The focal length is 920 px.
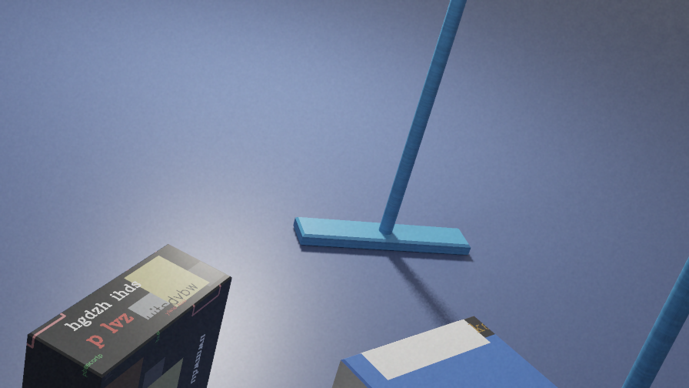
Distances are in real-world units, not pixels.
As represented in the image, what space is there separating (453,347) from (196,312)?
0.117 m

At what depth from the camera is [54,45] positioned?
39.73 inches

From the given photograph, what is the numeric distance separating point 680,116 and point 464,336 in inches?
42.64

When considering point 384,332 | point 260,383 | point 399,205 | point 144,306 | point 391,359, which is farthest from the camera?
point 399,205

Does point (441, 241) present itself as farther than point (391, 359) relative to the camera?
Yes

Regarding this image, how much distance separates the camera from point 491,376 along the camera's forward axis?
344 mm

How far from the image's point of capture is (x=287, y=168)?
896 mm

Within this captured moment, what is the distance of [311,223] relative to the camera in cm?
79.4

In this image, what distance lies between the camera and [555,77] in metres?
1.351

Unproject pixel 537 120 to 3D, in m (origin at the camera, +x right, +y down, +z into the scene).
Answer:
(0.247, -0.094, 1.179)

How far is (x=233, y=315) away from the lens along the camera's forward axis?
26.65 inches

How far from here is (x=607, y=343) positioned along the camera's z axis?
0.768 m

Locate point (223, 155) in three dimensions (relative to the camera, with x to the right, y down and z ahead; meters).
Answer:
(-0.117, -0.037, 0.886)

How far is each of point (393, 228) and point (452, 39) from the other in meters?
0.179

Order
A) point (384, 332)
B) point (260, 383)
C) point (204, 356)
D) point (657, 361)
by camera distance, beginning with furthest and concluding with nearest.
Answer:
point (384, 332) > point (260, 383) > point (657, 361) > point (204, 356)

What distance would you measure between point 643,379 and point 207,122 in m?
0.578

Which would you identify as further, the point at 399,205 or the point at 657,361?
the point at 399,205

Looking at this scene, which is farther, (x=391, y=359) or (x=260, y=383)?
(x=260, y=383)

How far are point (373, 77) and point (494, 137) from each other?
0.178 m

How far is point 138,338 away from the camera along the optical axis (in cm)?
37.0

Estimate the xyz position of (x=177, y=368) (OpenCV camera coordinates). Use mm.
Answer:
(-75, 78, 409)

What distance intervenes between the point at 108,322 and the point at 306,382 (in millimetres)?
279

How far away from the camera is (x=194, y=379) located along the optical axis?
17.14 inches
